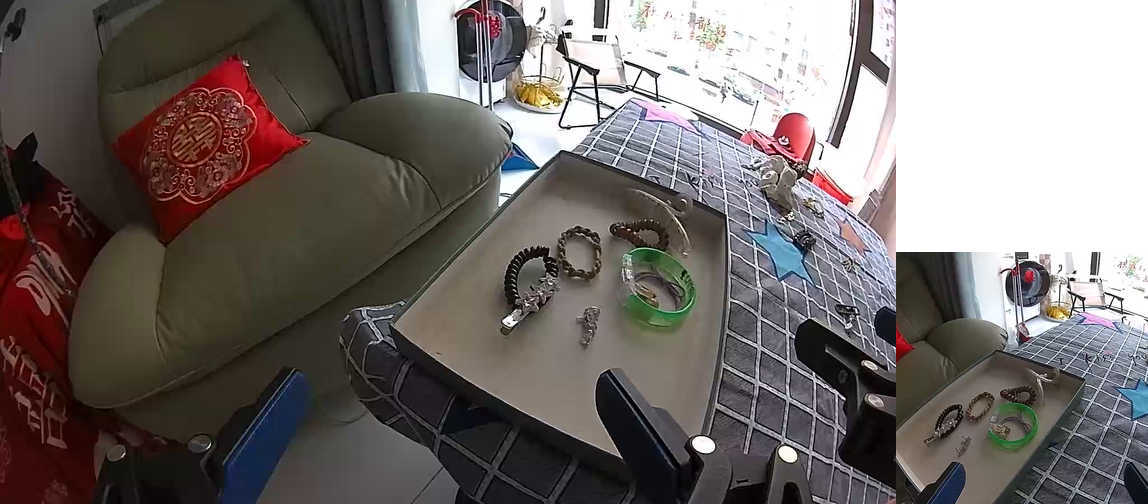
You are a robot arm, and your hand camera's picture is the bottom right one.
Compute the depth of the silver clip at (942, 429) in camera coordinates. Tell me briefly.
It's 263 mm away.
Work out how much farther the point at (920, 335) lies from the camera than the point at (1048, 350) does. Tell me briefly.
Looks like 483 mm.
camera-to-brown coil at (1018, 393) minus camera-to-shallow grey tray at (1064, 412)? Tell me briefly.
The brown coil at (1018, 393) is 73 mm farther back.
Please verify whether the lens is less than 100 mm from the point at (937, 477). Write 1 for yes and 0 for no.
0
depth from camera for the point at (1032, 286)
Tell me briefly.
That's 1798 mm.
